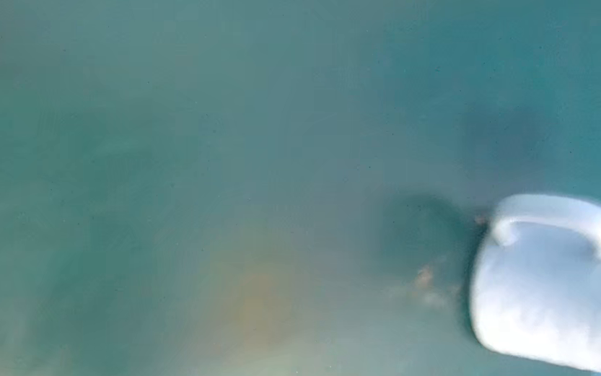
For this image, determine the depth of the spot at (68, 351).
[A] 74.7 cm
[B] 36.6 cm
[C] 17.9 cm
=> [C] 17.9 cm
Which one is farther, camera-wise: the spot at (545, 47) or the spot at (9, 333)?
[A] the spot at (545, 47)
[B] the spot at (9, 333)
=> [A] the spot at (545, 47)
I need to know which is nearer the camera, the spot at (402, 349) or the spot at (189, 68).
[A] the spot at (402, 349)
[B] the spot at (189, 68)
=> [B] the spot at (189, 68)
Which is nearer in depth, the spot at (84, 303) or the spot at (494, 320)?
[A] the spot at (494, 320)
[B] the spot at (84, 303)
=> [B] the spot at (84, 303)
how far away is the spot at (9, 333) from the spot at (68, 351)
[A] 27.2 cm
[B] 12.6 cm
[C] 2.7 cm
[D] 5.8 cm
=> [C] 2.7 cm
